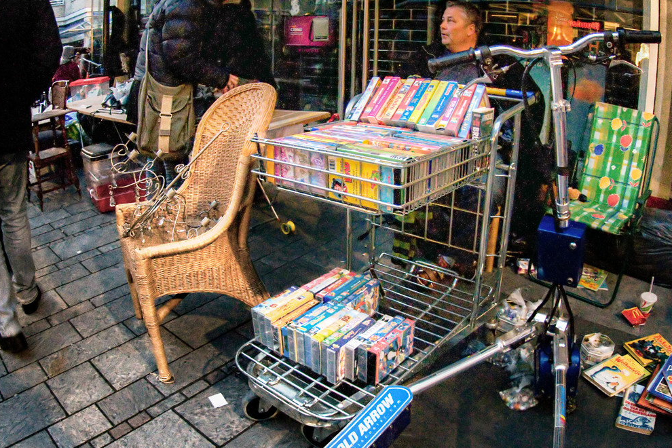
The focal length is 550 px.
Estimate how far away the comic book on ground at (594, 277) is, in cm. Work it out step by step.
Opposite edges: (579, 280), (608, 288)
Physical size ≈ 19.8 cm
Apparent size = √((608 − 579)² + (288 − 280)²) = 30 px
Distance = focal length × physical size / apparent size = 550 × 19.8 / 30 = 363.0 cm
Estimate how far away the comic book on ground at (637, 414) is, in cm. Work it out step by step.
Opposite edges: (642, 385), (628, 430)
Physical size ≈ 21.7 cm
Apparent size = √((642 − 628)² + (430 − 385)²) = 47 px
Distance = focal length × physical size / apparent size = 550 × 21.7 / 47 = 253.9 cm
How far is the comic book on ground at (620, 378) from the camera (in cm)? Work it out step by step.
Opposite edges: (582, 376), (650, 373)
Physical size ≈ 33.7 cm
Apparent size = √((650 − 582)² + (376 − 373)²) = 68 px
Distance = focal length × physical size / apparent size = 550 × 33.7 / 68 = 272.6 cm
